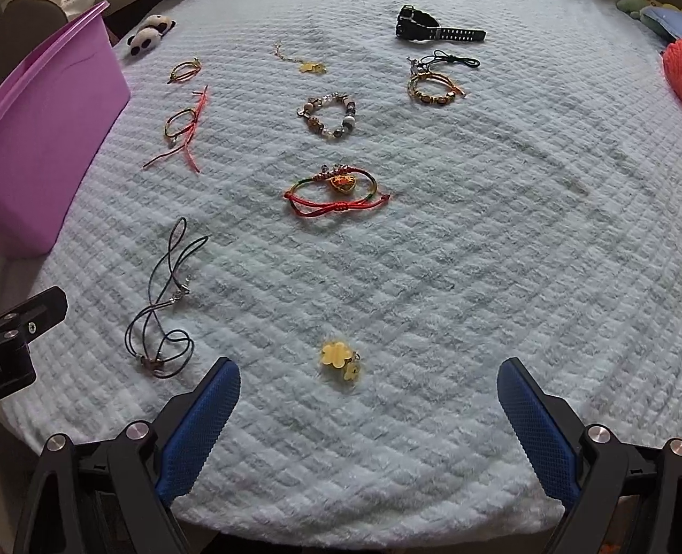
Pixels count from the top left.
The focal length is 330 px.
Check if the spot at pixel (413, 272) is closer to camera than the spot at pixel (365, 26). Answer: Yes.
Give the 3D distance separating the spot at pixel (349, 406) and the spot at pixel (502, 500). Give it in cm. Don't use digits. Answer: Twelve centimetres.
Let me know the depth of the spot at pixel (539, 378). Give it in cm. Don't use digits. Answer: Nineteen centimetres.
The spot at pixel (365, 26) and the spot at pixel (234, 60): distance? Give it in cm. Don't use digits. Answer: Twenty-one centimetres.
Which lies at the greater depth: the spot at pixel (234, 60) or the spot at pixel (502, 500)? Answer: The spot at pixel (234, 60).
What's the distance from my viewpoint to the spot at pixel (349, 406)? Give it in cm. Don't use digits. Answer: Twenty centimetres.
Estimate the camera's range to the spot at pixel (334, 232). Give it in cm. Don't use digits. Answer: Twenty-five centimetres.
